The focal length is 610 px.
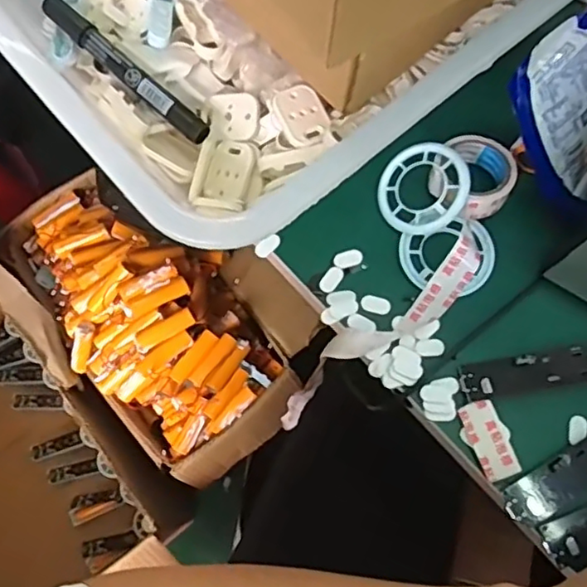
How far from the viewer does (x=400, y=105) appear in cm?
31.8

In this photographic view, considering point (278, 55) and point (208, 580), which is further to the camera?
point (278, 55)

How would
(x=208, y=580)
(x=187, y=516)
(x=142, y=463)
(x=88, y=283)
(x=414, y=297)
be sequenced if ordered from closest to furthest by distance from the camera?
(x=208, y=580)
(x=414, y=297)
(x=88, y=283)
(x=142, y=463)
(x=187, y=516)

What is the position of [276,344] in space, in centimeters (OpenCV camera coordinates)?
(-2.2, 6.6, 79.5)

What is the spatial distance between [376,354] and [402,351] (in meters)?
0.015

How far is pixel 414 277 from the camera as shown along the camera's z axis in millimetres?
380

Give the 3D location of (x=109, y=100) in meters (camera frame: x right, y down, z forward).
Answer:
(-0.113, -0.119, 0.378)

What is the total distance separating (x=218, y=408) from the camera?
0.747 m

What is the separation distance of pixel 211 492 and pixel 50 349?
1.373ft

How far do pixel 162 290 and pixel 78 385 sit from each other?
18.9cm

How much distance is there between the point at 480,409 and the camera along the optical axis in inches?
13.96

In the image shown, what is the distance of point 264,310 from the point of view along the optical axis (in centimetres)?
80.4

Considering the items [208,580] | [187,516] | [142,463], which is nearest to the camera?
[208,580]

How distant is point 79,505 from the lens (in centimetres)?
98.7

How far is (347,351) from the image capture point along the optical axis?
1.206 feet

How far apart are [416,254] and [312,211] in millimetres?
72

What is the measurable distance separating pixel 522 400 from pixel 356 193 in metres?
0.163

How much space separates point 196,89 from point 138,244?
36.8cm

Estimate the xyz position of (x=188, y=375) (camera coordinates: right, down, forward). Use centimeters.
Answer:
(-12.5, 9.7, 72.6)

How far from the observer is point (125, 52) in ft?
1.251

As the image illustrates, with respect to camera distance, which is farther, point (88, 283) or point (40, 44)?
point (88, 283)

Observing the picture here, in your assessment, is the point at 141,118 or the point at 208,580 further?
the point at 141,118

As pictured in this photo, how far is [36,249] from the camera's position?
0.870 meters
